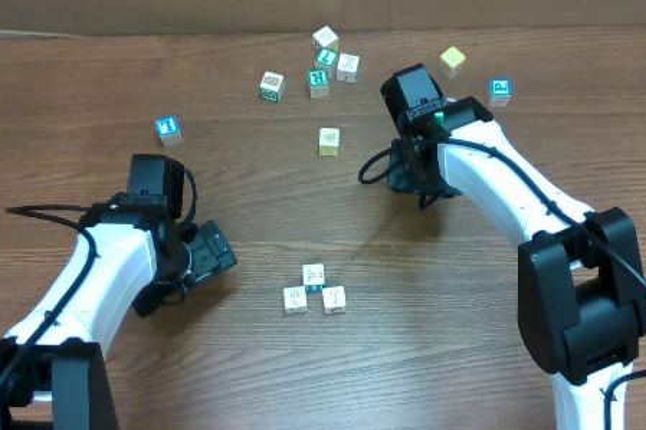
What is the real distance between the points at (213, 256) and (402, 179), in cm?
26.6
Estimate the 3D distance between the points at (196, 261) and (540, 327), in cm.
43.1
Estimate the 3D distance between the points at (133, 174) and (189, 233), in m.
0.132
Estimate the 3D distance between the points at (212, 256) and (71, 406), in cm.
38.2
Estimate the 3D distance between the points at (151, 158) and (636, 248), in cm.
48.5
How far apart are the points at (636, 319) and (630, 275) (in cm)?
4.1
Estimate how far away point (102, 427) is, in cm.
46.6
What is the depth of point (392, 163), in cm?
87.0
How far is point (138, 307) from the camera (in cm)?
82.6
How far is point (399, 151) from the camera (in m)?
0.871
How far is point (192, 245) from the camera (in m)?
0.813
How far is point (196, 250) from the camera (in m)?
0.812
